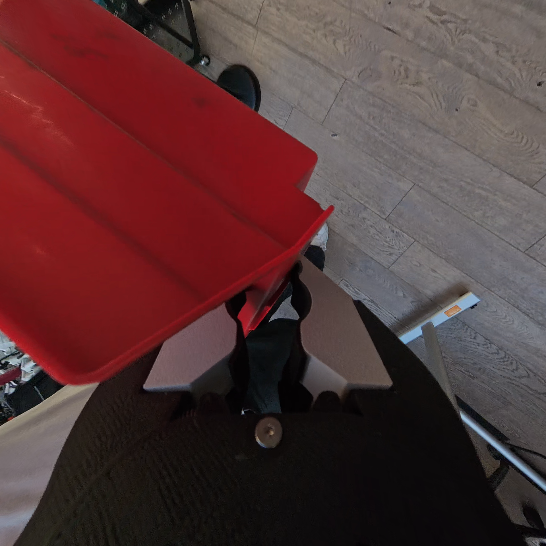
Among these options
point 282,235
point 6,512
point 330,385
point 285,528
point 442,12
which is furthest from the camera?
point 442,12

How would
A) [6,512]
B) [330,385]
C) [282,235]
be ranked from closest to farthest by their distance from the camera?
[330,385], [282,235], [6,512]

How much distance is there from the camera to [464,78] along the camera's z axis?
751 mm

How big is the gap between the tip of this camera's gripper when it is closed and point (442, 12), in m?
1.125

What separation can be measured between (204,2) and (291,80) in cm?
52.9

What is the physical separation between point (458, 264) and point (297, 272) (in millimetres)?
1108

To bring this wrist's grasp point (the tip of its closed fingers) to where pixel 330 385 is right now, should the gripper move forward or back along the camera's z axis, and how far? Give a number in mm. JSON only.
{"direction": "back", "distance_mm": 88}

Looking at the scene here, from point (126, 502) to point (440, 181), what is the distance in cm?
112.8

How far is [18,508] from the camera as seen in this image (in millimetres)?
203

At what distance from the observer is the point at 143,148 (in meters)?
0.085

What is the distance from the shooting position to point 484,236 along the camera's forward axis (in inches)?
34.23

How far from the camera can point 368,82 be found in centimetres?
85.7

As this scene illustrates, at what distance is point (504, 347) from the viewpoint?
0.965 metres

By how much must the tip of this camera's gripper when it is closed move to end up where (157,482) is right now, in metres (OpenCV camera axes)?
(-0.020, 0.053, -0.110)

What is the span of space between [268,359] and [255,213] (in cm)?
29.0

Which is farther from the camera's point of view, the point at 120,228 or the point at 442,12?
the point at 442,12

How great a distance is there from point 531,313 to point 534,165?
0.549 meters

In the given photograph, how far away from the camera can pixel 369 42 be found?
0.817 metres

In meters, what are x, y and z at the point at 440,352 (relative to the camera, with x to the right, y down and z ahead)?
(0.590, 0.282, 0.810)

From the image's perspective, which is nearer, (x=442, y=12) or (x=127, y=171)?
(x=127, y=171)

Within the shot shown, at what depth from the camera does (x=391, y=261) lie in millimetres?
1040

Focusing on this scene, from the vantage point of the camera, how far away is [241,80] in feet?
3.306

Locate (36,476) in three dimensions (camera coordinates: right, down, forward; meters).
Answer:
(-0.229, 0.197, 0.222)

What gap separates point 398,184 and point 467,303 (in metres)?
0.543

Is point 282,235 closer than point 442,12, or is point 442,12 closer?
point 282,235

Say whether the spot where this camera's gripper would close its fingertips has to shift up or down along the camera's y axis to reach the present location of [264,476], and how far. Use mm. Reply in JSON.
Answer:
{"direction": "down", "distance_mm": 52}

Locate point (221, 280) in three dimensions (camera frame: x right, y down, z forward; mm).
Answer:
(-17, 2, 74)
